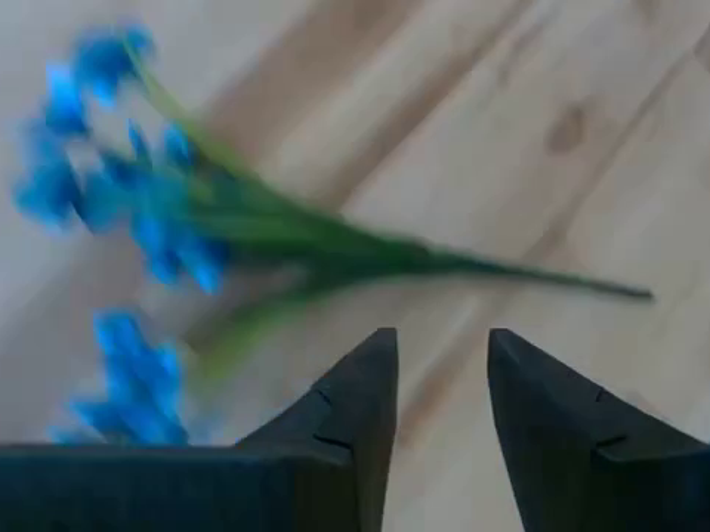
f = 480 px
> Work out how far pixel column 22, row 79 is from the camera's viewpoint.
approximately 24.1 cm
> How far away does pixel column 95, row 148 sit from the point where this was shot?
approximately 24.0 cm
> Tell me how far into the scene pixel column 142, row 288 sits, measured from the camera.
approximately 23.4 cm
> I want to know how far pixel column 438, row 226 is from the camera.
approximately 25.1 cm
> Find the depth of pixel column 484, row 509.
approximately 23.6 cm
